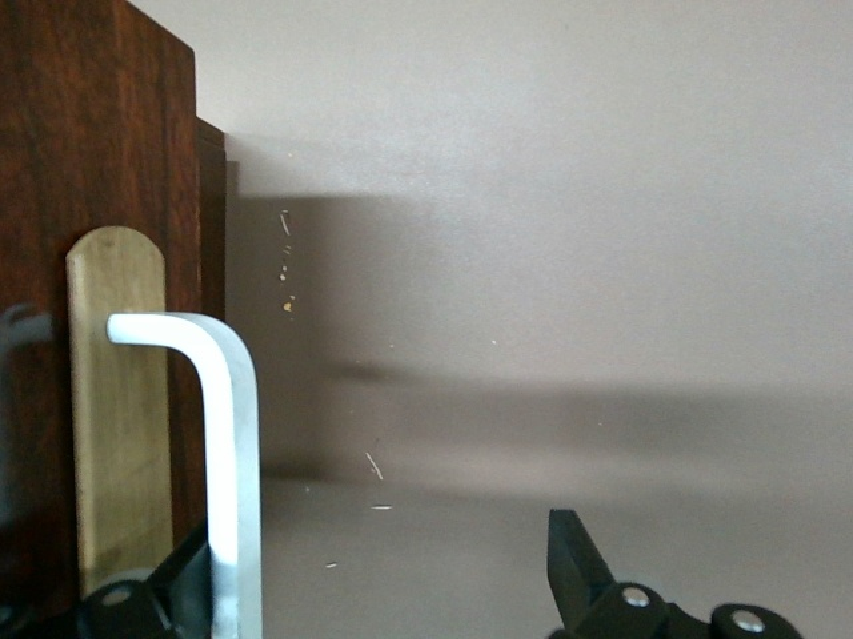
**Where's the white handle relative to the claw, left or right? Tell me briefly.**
Left for the white handle.

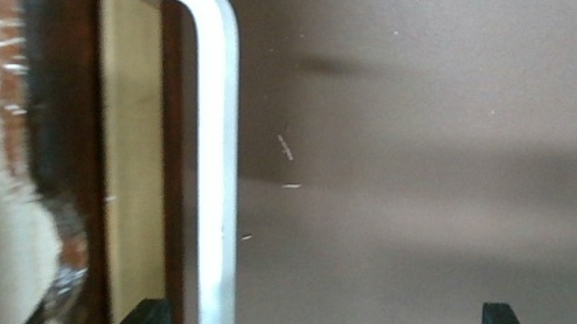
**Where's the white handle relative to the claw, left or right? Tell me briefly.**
Left for the white handle.

